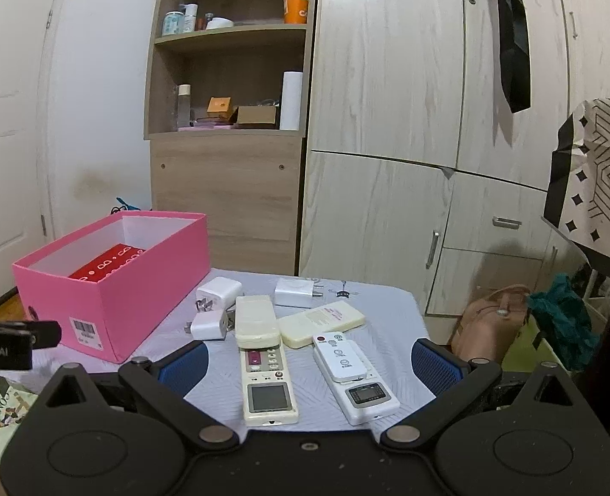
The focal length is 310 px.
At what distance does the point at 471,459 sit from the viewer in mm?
43

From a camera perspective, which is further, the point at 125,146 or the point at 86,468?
the point at 125,146

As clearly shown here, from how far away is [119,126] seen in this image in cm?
118.6

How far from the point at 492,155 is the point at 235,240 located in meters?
0.771

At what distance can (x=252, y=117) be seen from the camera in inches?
35.55

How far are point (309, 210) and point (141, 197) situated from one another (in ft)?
2.908

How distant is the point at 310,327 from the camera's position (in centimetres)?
40.0

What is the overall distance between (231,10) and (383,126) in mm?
773

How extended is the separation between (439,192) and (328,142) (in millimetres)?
319

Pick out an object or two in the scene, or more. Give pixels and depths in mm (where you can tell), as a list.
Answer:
- wardrobe (399,146): 750 mm
- booklet (0,414)
- brown bag (492,321): 736 mm
- patterned paper bag (607,168)
- red patterned box (110,265)
- pink box (114,299): 302 mm

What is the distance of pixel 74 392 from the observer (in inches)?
2.32

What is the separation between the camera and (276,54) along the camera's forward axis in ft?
3.184

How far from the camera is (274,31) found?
73.8 centimetres

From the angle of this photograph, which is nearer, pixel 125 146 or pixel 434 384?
pixel 434 384

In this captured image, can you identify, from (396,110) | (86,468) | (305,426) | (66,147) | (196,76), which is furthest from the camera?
(66,147)

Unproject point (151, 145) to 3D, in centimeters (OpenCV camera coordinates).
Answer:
(-45.3, -31.2, 82.5)

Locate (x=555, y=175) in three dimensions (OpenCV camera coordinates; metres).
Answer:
(0.437, -0.136, 0.413)

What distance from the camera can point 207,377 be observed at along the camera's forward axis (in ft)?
1.039
